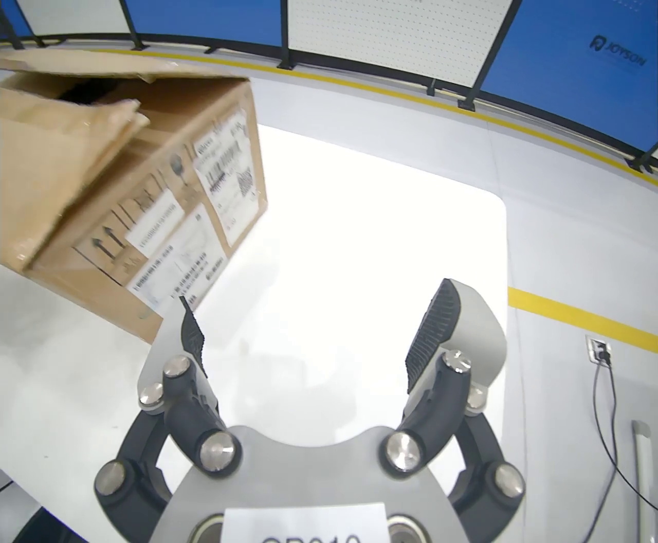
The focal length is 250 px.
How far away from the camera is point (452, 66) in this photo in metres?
1.710

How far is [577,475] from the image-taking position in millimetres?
635

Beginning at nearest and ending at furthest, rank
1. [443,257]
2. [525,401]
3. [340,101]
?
[443,257]
[525,401]
[340,101]

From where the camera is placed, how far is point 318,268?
1.042ft

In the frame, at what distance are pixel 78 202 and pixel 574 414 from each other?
4.080ft

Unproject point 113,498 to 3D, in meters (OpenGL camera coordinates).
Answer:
(-0.050, -0.056, -0.054)

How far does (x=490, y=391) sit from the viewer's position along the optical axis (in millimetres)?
251

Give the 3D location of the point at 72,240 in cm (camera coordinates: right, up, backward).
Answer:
(-14.5, 1.5, -13.8)

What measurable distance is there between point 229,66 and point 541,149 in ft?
8.168

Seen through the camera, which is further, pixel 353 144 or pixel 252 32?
pixel 252 32

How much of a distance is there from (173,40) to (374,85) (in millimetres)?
1930

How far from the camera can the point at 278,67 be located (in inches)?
80.83

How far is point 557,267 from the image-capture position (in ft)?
3.645

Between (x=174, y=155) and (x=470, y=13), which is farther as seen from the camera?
(x=470, y=13)

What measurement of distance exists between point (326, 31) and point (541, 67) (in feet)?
5.100

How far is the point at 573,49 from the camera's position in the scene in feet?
4.495

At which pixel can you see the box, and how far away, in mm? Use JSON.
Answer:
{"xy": [128, 195], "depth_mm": 162}

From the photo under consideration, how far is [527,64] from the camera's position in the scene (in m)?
1.539
